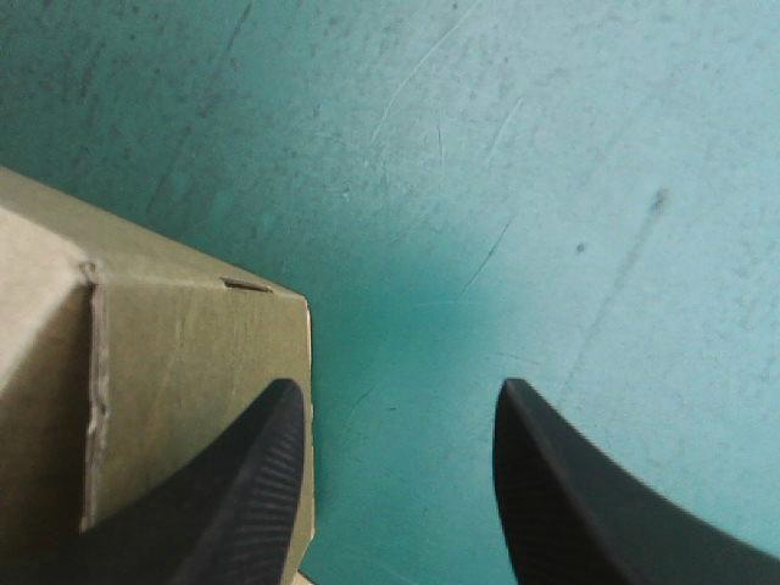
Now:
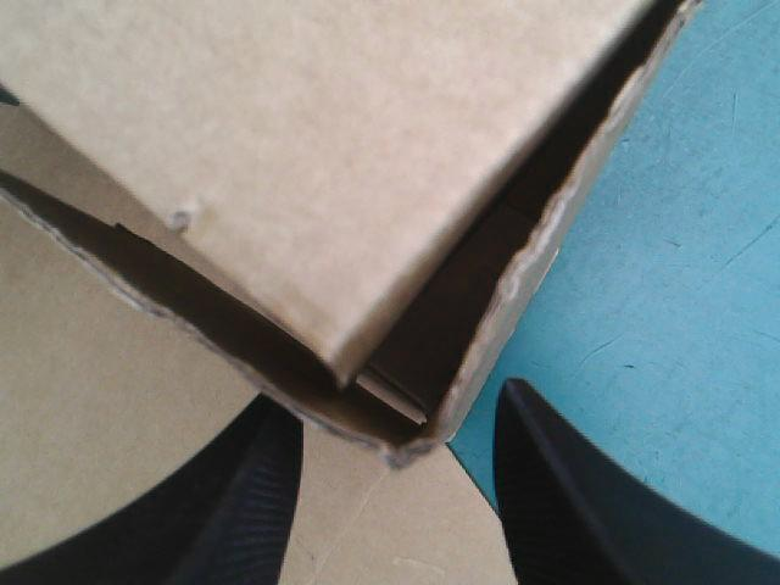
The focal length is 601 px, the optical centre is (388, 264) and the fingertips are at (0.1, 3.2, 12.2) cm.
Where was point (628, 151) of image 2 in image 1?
[349, 201]
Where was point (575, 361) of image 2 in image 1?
[343, 415]
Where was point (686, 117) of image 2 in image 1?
[398, 157]
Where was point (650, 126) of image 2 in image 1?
[365, 172]
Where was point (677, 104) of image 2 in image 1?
[387, 145]
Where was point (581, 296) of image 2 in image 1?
[336, 353]
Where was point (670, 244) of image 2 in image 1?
[406, 287]
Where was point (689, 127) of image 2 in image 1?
[402, 167]
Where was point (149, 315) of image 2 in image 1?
out of view
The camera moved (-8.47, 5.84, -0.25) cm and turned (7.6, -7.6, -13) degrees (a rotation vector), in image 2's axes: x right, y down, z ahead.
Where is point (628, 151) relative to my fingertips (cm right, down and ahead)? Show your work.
In image 1: (349, 201)
Lens distortion: small
With the camera's turn undone = (349, 201) rotated by (-7.6, 7.6, 13) degrees = (434, 282)
Disparity in x = 434 - 628 = -194 px
Pixels from centre = 434 - 388 = 46 px
Depth = (focal length * move right - pixels from centre * move ahead) / disparity = (601 * (-8.47) - 46 * (-0.25)) / (-194) = (-5090.47 - (-11.5)) / (-194) = -5078.97 / (-194) = 26.2 cm
Right of the camera ≈ 10.3 cm
Down from the camera ≈ -4.9 cm
From the fingertips = (right, down, depth) - fingertips = (10.3, -4.9, 26.2) - (0.1, 3.2, 12.2) = (10.2, -8.1, 14.0) cm
Between the fingers? no
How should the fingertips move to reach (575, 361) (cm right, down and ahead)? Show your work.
In image 1: (343, 415)
Lens distortion: small
With the camera's turn undone = (343, 415) rotated by (-7.6, 7.6, 13) degrees = (379, 496)
Disparity in x = 379 - 575 = -196 px
Pixels from centre = 379 - 388 = -9 px
Depth = (focal length * move right - pixels from centre * move ahead) / disparity = (601 * (-8.47) - (-9) * (-0.25)) / (-196) = (-5090.47 - 2.25) / (-196) = -5092.72 / (-196) = 26.0 cm
Right of the camera = (x - centre x) * depth / focal length = (575 - 388) * 26.0 / 601 = 8.1 cm
Down from the camera = (y - centre y) * depth / focal length = (361 - 264) * 26.0 / 601 = 4.2 cm
From the fingertips = (right, down, depth) - fingertips = (8.1, 4.2, 26.0) - (0.1, 3.2, 12.2) = (8.0, 1.0, 13.8) cm
Between the fingers? no
